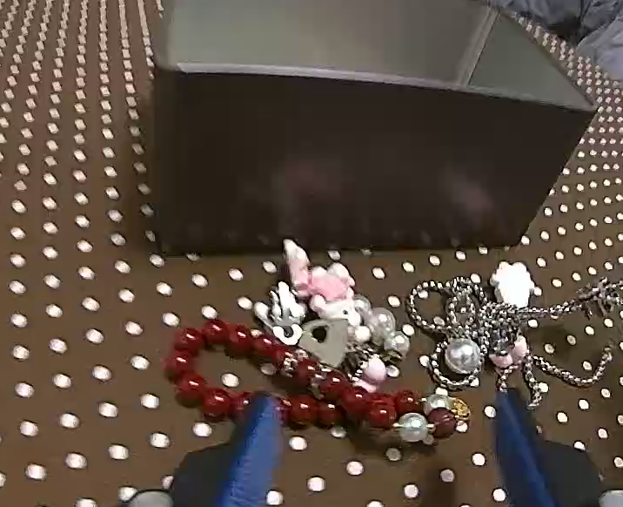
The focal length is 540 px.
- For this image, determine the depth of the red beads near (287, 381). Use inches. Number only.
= 5.8
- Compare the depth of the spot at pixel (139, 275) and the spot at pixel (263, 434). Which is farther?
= spot at pixel (139, 275)
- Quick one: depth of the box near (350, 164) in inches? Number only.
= 6.2
